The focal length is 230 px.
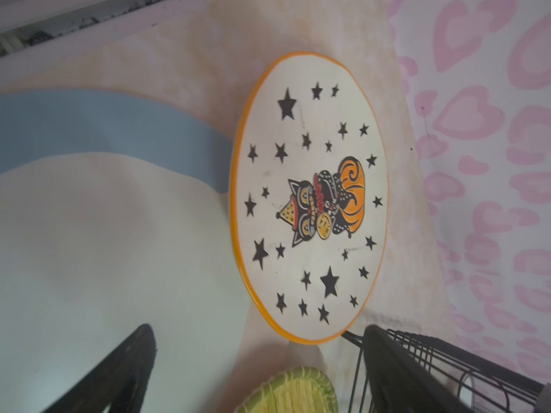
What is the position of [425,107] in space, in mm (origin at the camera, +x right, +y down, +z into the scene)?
(227, -142, 375)

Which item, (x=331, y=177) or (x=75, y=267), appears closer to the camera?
(x=75, y=267)

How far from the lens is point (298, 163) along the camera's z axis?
19.5 centimetres

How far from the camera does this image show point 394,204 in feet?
1.130

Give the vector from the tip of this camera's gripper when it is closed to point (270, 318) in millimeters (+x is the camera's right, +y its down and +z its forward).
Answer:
(4, 18, 60)

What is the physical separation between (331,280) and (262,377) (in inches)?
4.02

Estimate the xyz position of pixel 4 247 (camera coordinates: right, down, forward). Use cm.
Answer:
(-12.4, 1.8, 9.5)

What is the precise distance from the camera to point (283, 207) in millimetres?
182

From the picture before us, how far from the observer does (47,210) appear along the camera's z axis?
10.4cm

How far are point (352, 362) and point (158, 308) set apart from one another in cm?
26.0

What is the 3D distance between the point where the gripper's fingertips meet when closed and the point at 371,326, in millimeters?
46

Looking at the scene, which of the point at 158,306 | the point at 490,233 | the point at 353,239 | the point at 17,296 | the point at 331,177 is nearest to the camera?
the point at 17,296

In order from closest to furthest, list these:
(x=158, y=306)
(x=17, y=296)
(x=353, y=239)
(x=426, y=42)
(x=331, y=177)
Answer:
(x=17, y=296) < (x=158, y=306) < (x=331, y=177) < (x=353, y=239) < (x=426, y=42)

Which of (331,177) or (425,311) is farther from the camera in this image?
(425,311)

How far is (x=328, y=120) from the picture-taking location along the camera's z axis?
0.221m

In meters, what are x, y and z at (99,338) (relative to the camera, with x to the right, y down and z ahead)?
(-0.099, 0.069, 0.121)

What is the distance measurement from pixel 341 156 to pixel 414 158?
0.204 metres

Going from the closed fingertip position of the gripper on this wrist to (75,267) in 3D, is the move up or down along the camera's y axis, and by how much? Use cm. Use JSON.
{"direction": "up", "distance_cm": 2.1}

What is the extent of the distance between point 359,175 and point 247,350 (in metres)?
0.197

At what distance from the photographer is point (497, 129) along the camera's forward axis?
1.121 feet

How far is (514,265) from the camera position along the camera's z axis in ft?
1.455

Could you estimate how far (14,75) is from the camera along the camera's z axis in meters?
0.095

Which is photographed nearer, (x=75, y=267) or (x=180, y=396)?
(x=75, y=267)

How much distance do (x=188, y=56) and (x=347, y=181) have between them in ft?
0.590

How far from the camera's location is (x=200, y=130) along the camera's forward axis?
0.499ft

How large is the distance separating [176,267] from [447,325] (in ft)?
2.027

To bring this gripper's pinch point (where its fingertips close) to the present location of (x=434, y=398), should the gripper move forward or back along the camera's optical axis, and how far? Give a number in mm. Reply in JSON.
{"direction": "back", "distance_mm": 31}
